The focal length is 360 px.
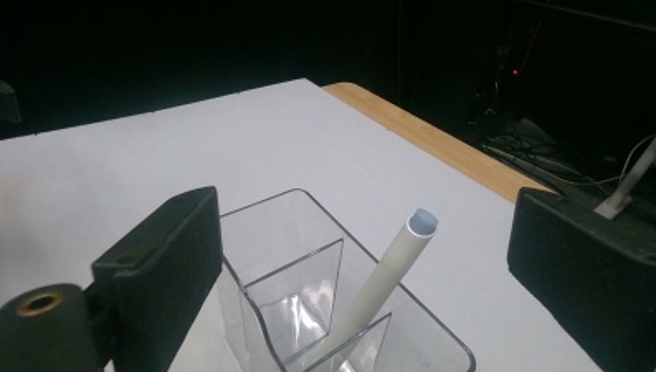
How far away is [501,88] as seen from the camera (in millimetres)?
1929

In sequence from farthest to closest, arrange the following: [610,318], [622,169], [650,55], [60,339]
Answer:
1. [622,169]
2. [650,55]
3. [610,318]
4. [60,339]

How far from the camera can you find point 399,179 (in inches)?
16.18

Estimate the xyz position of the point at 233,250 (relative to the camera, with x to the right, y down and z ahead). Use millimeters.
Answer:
(-53, 36, 202)

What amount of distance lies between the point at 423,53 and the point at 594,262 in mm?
1831

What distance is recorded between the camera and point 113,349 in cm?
5.9

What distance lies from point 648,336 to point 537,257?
0.03 m

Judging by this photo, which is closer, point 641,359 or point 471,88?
point 641,359

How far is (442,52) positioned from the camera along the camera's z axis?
1.68m

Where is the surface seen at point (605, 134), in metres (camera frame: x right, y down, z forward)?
(1.202, -0.222, 1.551)

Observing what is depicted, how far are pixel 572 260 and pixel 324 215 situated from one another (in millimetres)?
137

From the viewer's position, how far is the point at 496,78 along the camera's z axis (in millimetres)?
1844

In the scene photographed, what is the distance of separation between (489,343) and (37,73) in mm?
710

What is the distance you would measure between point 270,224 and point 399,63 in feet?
4.91

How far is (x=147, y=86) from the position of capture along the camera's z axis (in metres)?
0.68

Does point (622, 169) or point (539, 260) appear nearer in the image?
point (539, 260)

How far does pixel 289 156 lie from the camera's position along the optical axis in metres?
0.43

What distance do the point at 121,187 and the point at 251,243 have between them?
0.22m

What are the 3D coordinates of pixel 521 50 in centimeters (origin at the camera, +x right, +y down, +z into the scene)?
(104.0, -73.0, 192.1)

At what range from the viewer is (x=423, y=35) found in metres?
1.69

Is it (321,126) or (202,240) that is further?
(321,126)

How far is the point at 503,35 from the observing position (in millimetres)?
1763

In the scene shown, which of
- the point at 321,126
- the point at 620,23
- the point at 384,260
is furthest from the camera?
the point at 620,23
